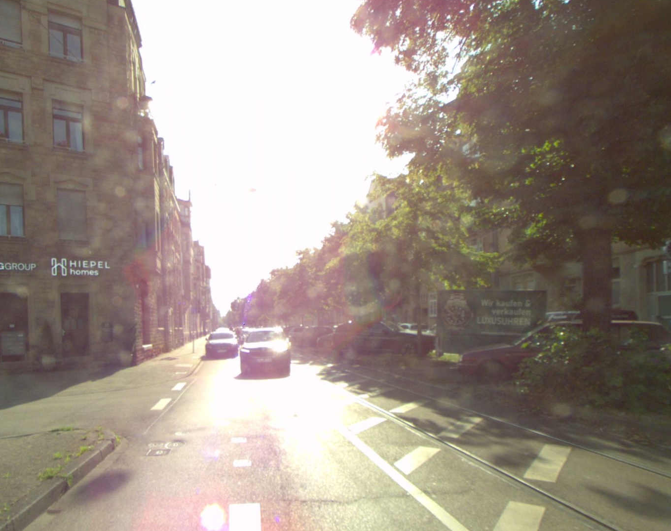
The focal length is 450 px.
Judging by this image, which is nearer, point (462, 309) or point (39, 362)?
point (462, 309)

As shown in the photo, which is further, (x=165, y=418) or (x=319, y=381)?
(x=319, y=381)

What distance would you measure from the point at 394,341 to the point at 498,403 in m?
11.3

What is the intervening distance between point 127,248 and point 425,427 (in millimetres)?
14778

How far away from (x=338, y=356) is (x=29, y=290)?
1367 cm

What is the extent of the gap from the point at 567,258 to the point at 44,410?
10874 millimetres

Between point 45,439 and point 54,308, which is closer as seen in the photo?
point 45,439

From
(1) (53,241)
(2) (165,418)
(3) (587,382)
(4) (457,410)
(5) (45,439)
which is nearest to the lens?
(5) (45,439)

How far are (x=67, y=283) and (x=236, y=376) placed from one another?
771 cm

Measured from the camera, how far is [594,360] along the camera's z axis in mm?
7696

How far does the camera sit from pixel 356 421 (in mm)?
7644

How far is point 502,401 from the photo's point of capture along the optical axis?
8687 millimetres

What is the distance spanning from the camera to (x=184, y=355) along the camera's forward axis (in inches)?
998

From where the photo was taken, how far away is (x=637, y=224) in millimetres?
8296

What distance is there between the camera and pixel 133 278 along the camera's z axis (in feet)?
57.7

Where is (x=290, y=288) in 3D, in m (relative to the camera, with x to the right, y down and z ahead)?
(-3.70, 1.79, 34.12)

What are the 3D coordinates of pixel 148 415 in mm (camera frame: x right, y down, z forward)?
(-3793, 3001, 8222)

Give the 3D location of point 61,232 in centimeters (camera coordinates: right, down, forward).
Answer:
(-1078, -139, 1618)

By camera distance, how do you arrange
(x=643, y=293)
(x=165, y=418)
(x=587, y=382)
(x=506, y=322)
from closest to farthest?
(x=587, y=382), (x=165, y=418), (x=506, y=322), (x=643, y=293)

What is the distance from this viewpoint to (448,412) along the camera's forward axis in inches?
339

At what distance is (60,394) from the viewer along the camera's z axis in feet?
36.5

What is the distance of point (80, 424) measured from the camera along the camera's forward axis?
7301 millimetres

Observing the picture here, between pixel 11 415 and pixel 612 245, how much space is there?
40.8 ft
